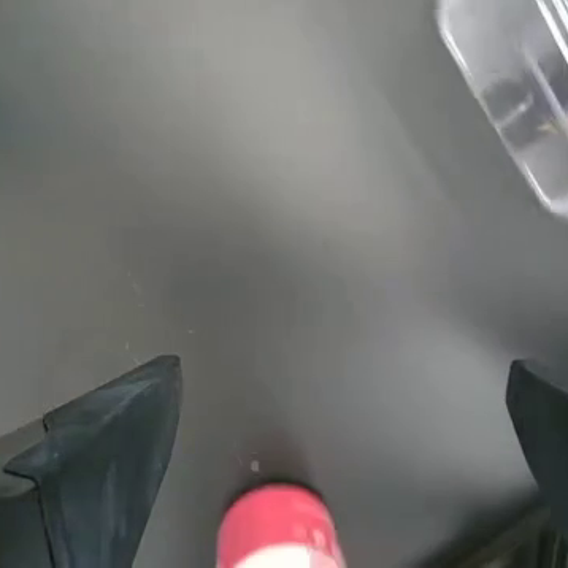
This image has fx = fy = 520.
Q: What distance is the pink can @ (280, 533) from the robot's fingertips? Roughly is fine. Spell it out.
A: Seven inches.
